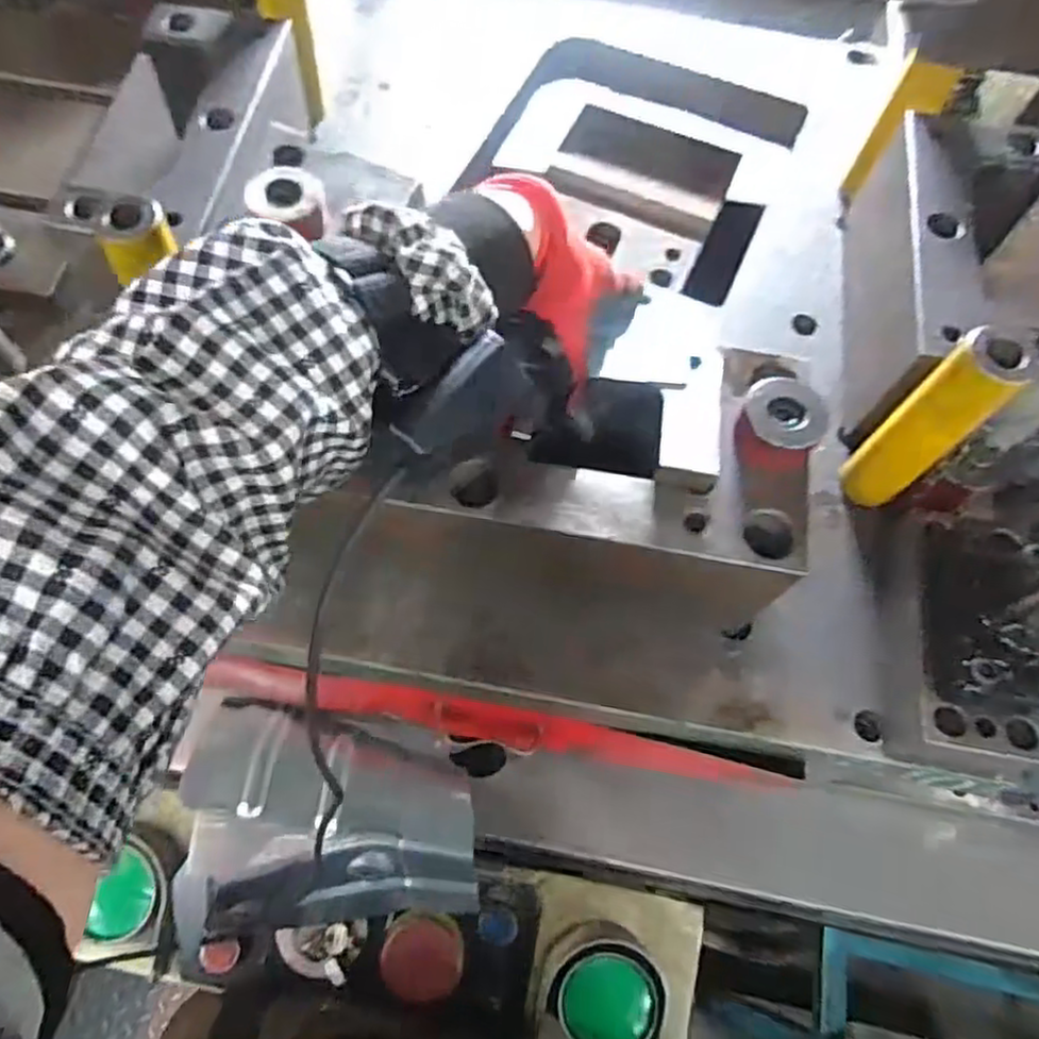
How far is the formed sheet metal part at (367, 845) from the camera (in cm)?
52.6
